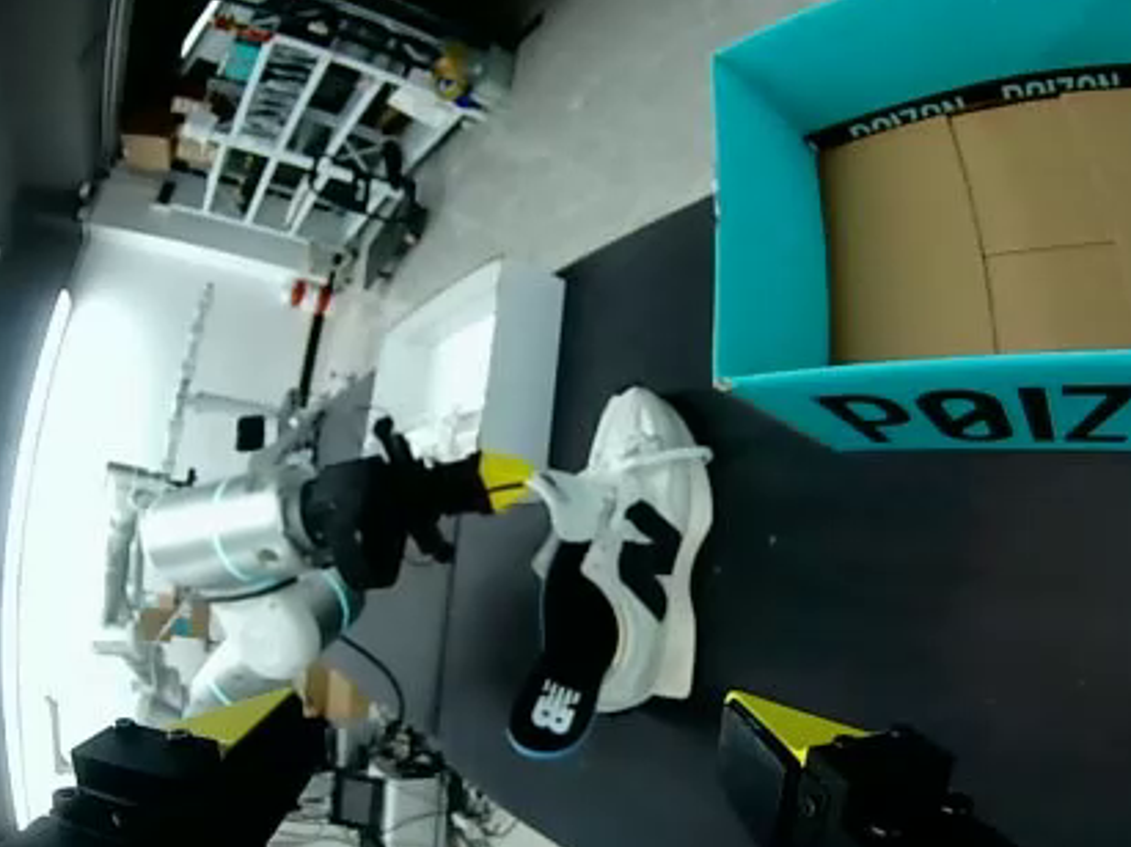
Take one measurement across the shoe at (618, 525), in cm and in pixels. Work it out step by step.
True span ≈ 27.3 cm
Edge pixels: (605, 710), (628, 392)
Span in the image = √((628 − 605)² + (710 − 392)²) = 319 px
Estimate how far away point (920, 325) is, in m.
0.33
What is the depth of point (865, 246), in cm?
37.1
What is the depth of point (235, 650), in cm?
52.6
